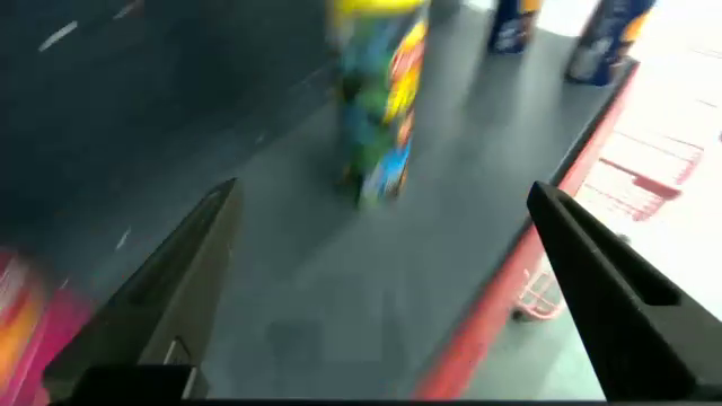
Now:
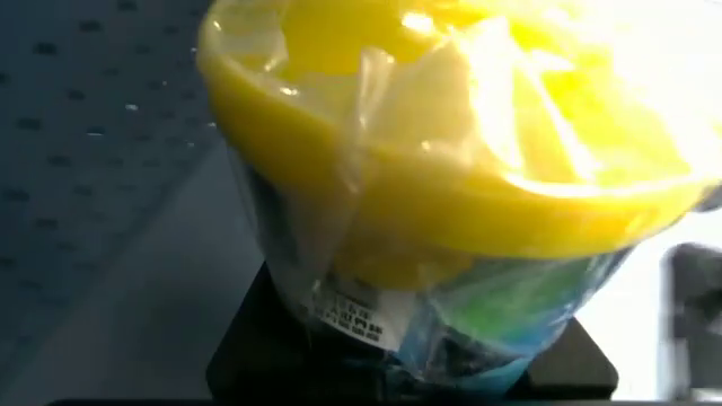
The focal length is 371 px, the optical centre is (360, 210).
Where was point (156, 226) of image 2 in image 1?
[328, 106]
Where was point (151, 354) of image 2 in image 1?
[317, 155]
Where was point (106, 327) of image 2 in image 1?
[298, 141]
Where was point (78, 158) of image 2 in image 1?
[308, 49]
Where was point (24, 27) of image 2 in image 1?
out of view
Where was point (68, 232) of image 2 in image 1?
[294, 86]
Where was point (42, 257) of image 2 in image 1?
[283, 93]
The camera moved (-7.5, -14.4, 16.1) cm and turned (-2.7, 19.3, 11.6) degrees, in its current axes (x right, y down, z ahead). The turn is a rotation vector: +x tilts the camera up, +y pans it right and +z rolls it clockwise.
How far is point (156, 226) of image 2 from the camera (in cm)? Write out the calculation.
Same point in image 1: (328, 106)
Lens distortion: small
Without the rotation = (328, 106) rotated by (2.7, -19.3, -11.6) degrees = (167, 98)
Shift in y = 98 - 226 = -128 px
Pixels from centre = 98 - 210 = -112 px
Depth = (focal length * move down - pixels from centre * move ahead) / shift = (371 * (-14.4) - (-112) * 16.1) / (-128) = (-5342.4 - (-1803.2)) / (-128) = -3539.2 / (-128) = 27.6 cm
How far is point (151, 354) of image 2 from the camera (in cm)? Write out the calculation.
Same point in image 1: (317, 155)
Lens distortion: small
Without the rotation = (317, 155) rotated by (2.7, -19.3, -11.6) degrees = (166, 155)
Shift in y = 155 - 354 = -199 px
Pixels from centre = 155 - 210 = -55 px
Depth = (focal length * move down - pixels from centre * move ahead) / shift = (371 * (-14.4) - (-55) * 16.1) / (-199) = (-5342.4 - (-885.5)) / (-199) = -4456.9 / (-199) = 22.4 cm
